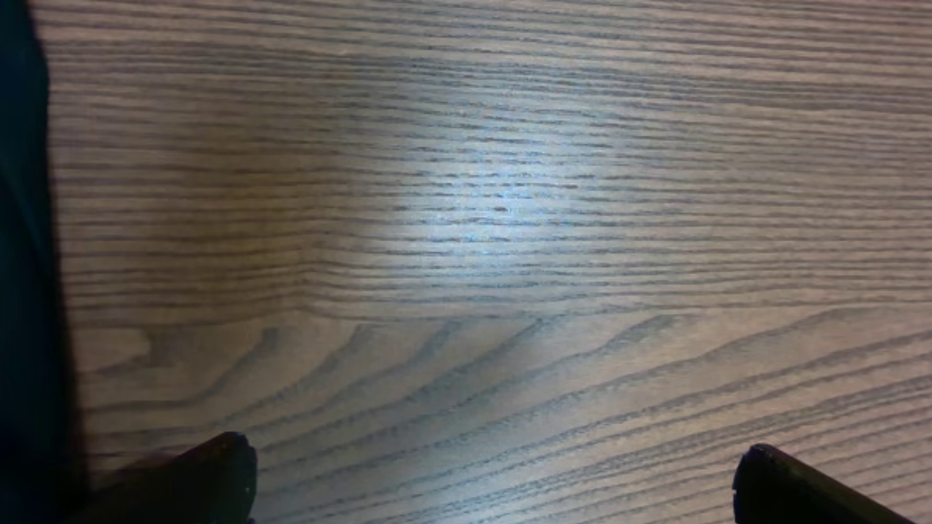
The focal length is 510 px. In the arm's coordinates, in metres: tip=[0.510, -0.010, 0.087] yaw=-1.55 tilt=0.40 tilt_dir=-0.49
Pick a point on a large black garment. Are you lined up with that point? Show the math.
Large black garment: at (33, 401)
Going straight down, the gripper lands at: (445, 349)
Gap right in the image ~ -0.122 m
Gap up in the image ~ -0.007 m
Image right, in the arm's axes = (cos(yaw), sin(yaw)) = (cos(-1.55), sin(-1.55)) = (0.021, -1.000)
Image up, in the arm's axes = (-sin(yaw), cos(yaw)) = (1.000, 0.021)
Move = gap right * image right + gap up * image up = -0.122 * (0.021, -1.000) + (-0.007) * (1.000, 0.021) = (-0.010, 0.122) m
New position = tip + move = (0.510, -0.010) + (-0.010, 0.122) = (0.500, 0.112) m
Length of the move = sqrt((-0.010)**2 + 0.122**2) = 0.122 m
Lined up (within 0.02 m)? 0.122 >= 0.02, so no
